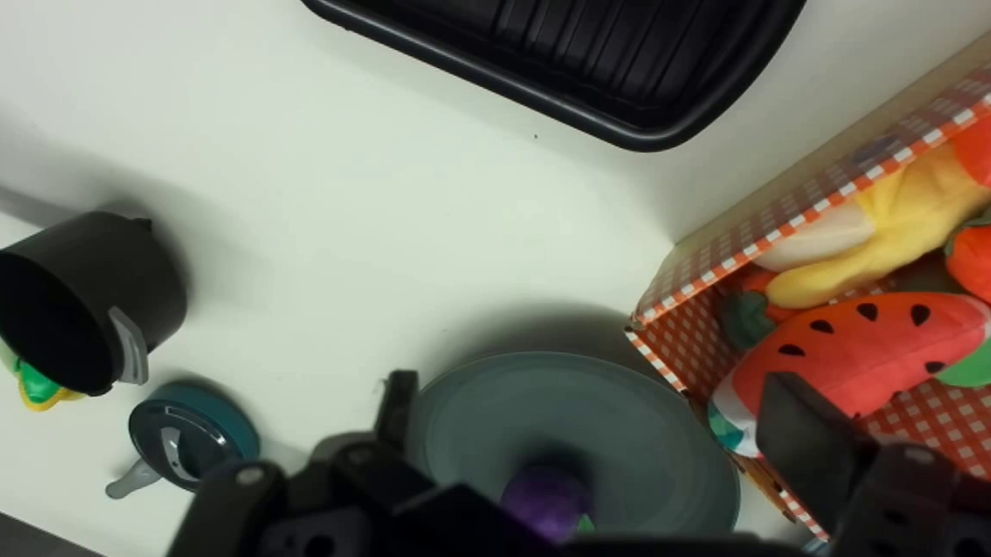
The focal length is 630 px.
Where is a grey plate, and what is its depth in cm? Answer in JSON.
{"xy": [520, 410], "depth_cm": 48.4}
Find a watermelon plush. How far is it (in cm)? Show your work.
Location: (869, 345)
Edge pixels: (826, 305), (867, 413)
Size in pixels = sqrt((867 - 826)**2 + (413 - 305)**2) = 116 px
Physical size ~ 5.2 cm
Distance = focal length * physical size / size in pixels = 630 * 5.2 / 116 = 28.2 cm
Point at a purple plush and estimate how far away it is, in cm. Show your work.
Location: (548, 498)
Edge pixels: (515, 477), (579, 521)
Size in pixels = sqrt((579 - 515)**2 + (521 - 477)**2) = 78 px
Physical size ~ 5.8 cm
Distance = focal length * physical size / size in pixels = 630 * 5.8 / 78 = 46.8 cm
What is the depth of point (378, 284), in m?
0.458
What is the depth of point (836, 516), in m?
0.128
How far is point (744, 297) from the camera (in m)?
0.342
